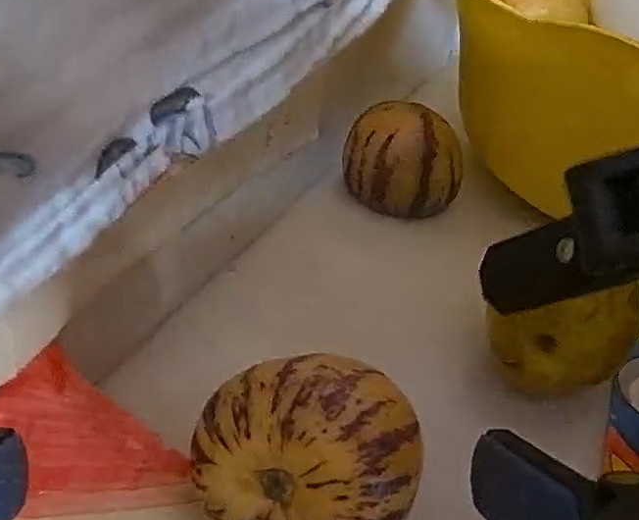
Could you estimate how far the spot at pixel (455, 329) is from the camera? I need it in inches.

That's 9.9 in.

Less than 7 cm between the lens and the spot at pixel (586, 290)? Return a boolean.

false

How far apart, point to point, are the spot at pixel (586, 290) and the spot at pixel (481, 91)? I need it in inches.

The distance is about 5.9 in.

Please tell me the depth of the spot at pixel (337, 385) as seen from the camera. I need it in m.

Close to 0.154 m.

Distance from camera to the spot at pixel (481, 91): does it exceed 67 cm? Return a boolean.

false

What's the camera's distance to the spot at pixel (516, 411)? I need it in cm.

It's roughly 22.0 cm from the lens.

